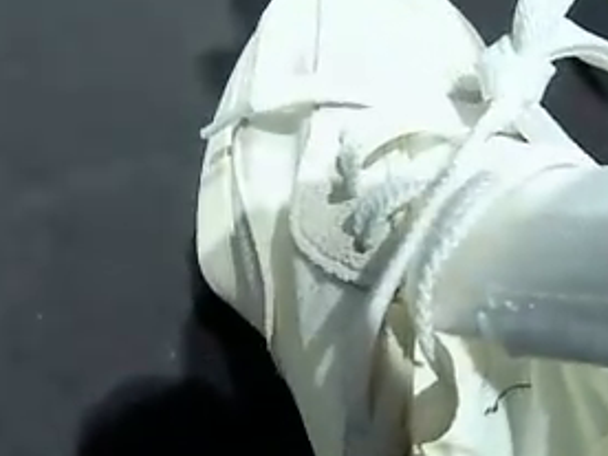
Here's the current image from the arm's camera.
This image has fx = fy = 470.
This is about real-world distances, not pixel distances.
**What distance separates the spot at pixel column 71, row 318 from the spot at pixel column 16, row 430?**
5.7 cm

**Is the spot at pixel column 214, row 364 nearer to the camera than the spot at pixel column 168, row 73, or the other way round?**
the spot at pixel column 214, row 364

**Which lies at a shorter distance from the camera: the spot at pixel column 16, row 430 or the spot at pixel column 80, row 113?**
the spot at pixel column 16, row 430

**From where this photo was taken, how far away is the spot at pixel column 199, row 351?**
18.4 cm

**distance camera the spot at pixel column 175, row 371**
18.0 cm

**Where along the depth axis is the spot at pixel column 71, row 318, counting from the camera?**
18.0 cm

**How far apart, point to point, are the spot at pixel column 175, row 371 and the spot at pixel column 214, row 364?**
1.7 cm

